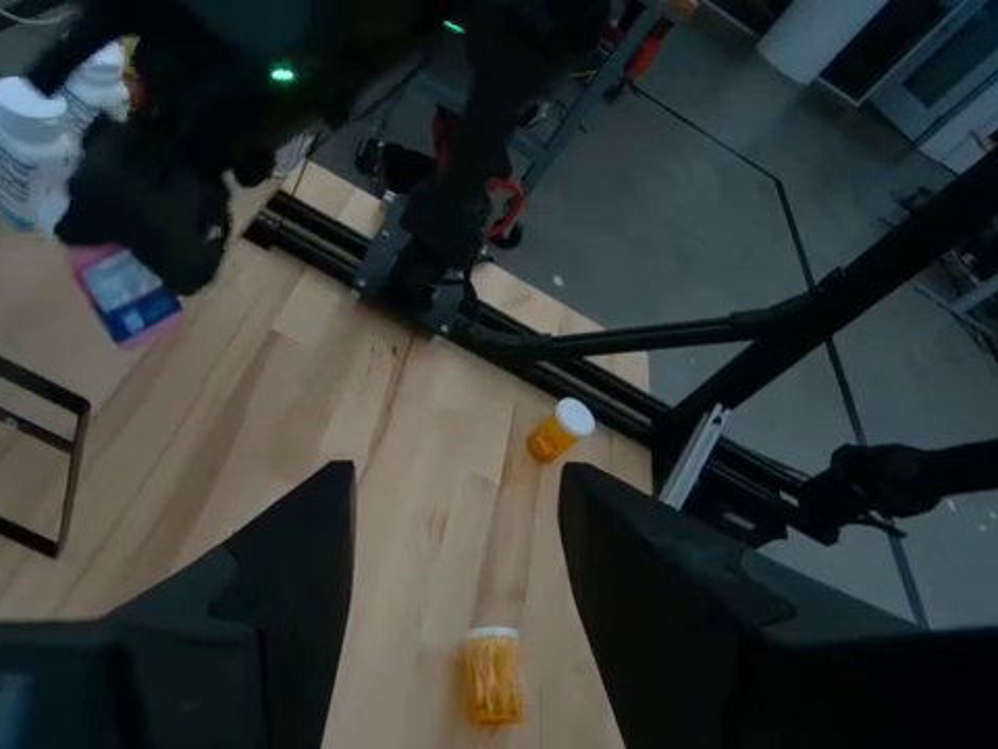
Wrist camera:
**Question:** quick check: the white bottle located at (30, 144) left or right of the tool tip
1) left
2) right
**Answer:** 1

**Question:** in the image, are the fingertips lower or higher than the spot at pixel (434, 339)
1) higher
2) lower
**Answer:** 2

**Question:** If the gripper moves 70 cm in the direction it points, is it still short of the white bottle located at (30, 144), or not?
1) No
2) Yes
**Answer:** 1

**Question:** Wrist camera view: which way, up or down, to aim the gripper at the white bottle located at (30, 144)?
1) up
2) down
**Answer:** 1

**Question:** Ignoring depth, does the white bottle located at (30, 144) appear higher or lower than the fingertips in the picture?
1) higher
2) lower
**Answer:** 1

